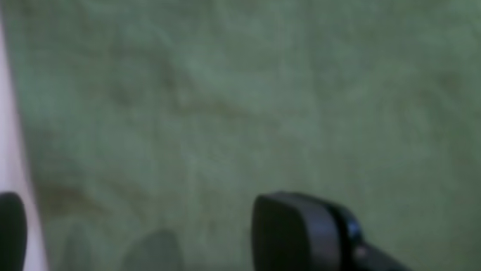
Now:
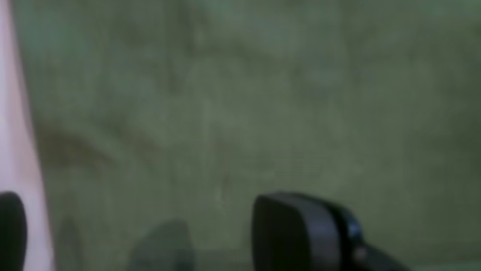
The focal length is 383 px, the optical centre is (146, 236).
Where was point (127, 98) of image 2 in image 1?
[119, 153]
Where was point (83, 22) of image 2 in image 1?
[78, 87]
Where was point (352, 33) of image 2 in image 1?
[324, 88]
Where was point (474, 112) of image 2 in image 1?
[440, 155]
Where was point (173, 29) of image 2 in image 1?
[160, 90]
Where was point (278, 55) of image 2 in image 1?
[257, 110]
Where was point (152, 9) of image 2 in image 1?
[141, 73]
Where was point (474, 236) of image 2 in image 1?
[447, 268]
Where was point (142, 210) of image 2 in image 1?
[134, 254]
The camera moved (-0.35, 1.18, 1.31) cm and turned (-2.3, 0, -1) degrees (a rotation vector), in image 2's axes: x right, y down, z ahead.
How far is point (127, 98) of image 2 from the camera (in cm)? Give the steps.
Match in image 1: (119, 153)
Lens distortion: small
Corrected for the turn = (119, 153) rotated by (2.3, 0, 1) degrees = (120, 136)
Parallax in y = 136 − 98 = 38 px
Pixels from centre = 136 − 236 = -100 px
Depth = (focal length × move down − pixels from centre × move ahead) / parallax = (383 × 1.18 − (-100) × 1.31) / 38 = (451.94 − (-131)) / 38 = 582.94 / 38 = 15.3 cm
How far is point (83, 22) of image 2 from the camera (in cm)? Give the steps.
Match in image 1: (78, 87)
Lens distortion: small
Corrected for the turn = (78, 87) rotated by (2.3, 0, 1) degrees = (80, 68)
Parallax in y = 68 − 22 = 46 px
Pixels from centre = 68 − 236 = -168 px
Depth = (focal length × move down − pixels from centre × move ahead) / parallax = (383 × 1.18 − (-168) × 1.31) / 46 = (451.94 − (-220.08)) / 46 = 672.02 / 46 = 14.6 cm
